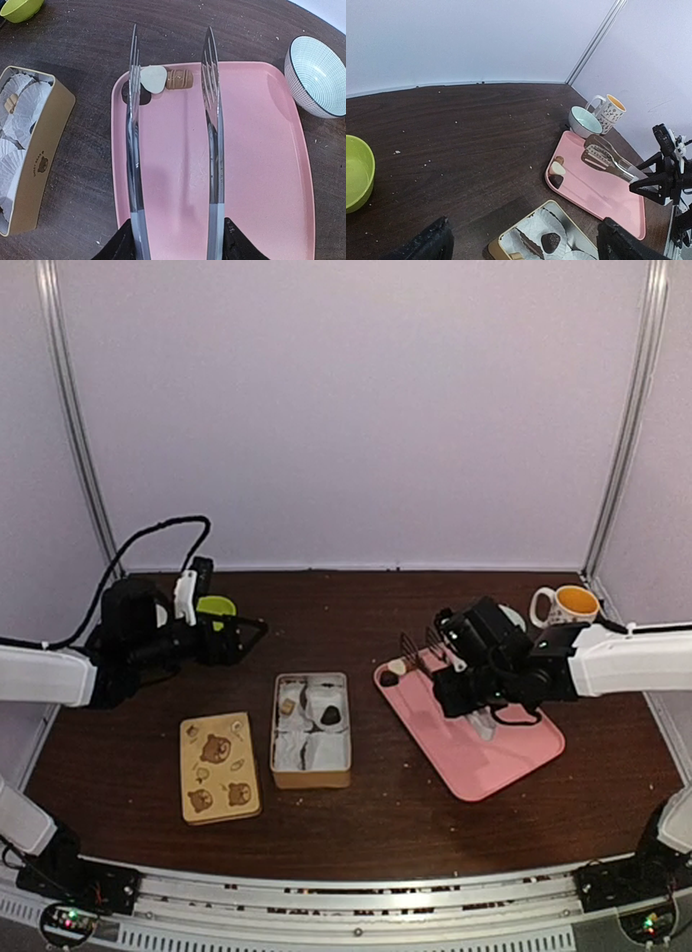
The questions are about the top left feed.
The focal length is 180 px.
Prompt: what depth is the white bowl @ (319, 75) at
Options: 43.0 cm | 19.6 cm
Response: 19.6 cm

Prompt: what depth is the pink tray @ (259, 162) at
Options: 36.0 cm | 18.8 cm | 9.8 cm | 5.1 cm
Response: 18.8 cm

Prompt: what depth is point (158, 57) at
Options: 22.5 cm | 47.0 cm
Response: 22.5 cm

